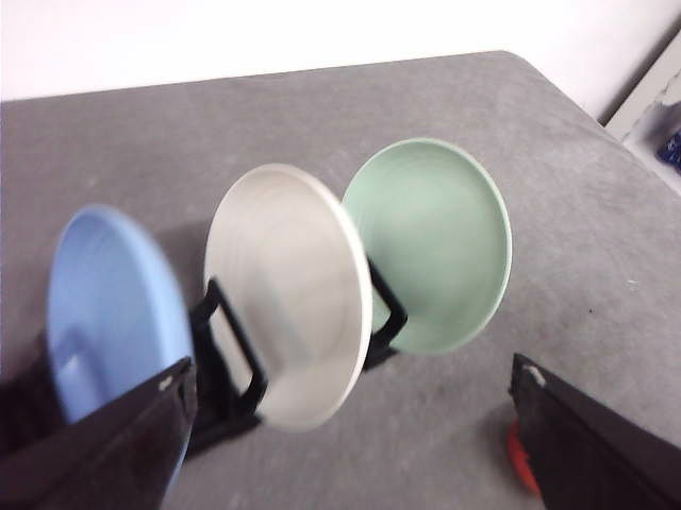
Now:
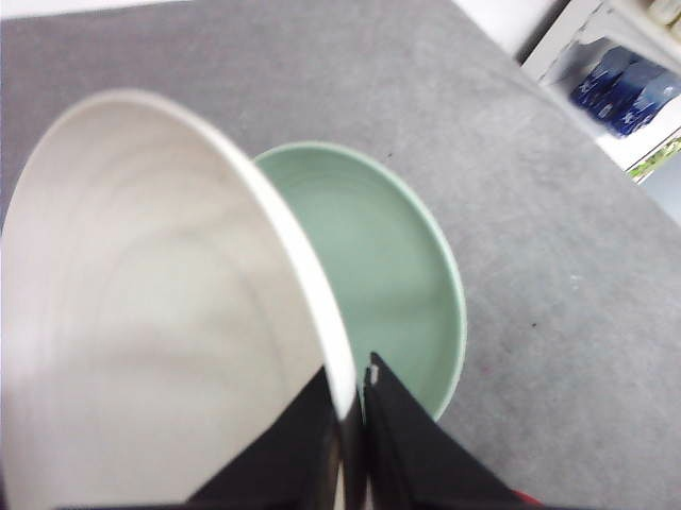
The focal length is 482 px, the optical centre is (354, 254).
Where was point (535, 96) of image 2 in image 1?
[604, 140]
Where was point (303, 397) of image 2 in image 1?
on the gripper
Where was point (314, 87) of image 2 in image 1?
[415, 127]
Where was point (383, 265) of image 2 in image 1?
[460, 219]
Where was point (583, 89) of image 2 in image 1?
[669, 147]
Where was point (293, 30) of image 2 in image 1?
[400, 88]
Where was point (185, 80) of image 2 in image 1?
[324, 120]
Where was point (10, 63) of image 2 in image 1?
[215, 105]
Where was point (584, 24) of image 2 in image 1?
[666, 88]
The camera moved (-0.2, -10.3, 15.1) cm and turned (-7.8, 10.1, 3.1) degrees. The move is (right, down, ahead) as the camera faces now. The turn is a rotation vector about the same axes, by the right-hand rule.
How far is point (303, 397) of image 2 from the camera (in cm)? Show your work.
Same point in image 1: it moves with the camera, so can't triangulate
Estimated depth: about 9.9 cm
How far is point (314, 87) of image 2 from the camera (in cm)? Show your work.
Same point in image 1: (415, 127)
Lens distortion: small
Corrected for the turn = (415, 127) rotated by (7.8, -10.1, -3.1) degrees = (321, 54)
Disparity in y = 54 - 87 = -33 px
Pixels from centre = 54 - 254 = -200 px
Depth = (focal length * move down - pixels from centre * move ahead) / disparity = (482 * (-10.3) - (-200) * 15.1) / (-33) = (-4964.6 - (-3020)) / (-33) = -1944.6 / (-33) = 58.9 cm
